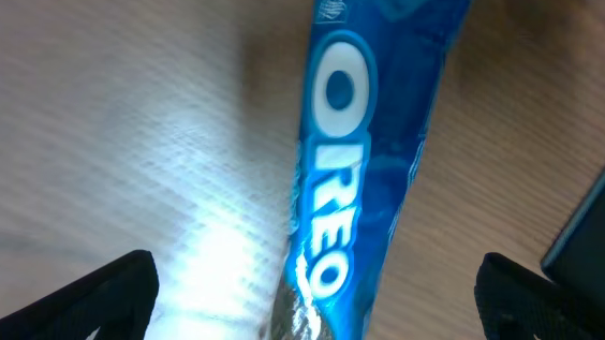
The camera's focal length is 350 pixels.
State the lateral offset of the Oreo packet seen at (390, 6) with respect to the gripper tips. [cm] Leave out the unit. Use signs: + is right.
2.3
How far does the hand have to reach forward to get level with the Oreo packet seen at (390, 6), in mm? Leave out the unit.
39
